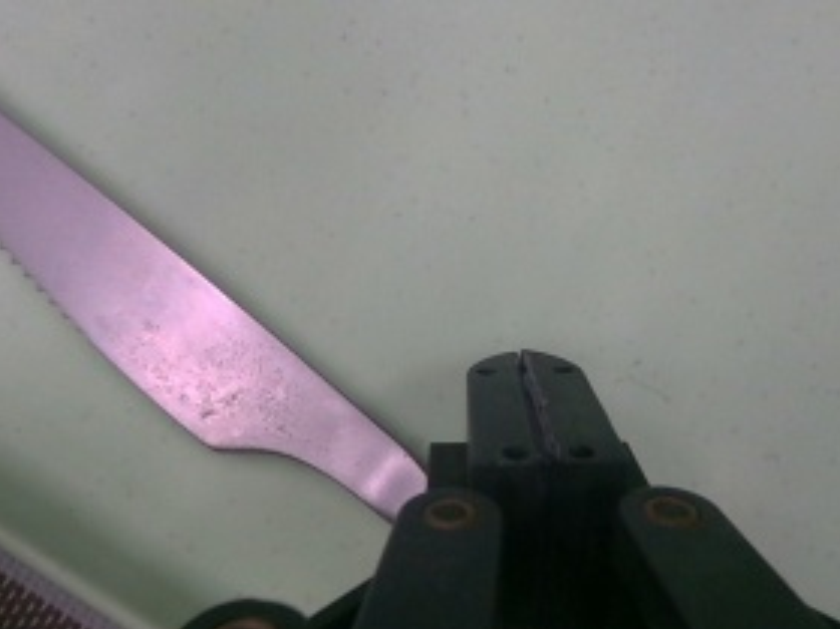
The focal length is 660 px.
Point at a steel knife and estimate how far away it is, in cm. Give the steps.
Pixel: (130, 299)
Endpoints: (66, 315), (142, 226)
Apparent size = sqrt((142 - 66)**2 + (315 - 226)**2) = 117 px
True size ~ 2.0 cm
Depth = focal length * true size / apparent size = 660 * 2.0 / 117 = 11.3 cm
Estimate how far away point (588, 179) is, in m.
0.118
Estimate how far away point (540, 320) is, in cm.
11.5
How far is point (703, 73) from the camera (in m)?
0.120
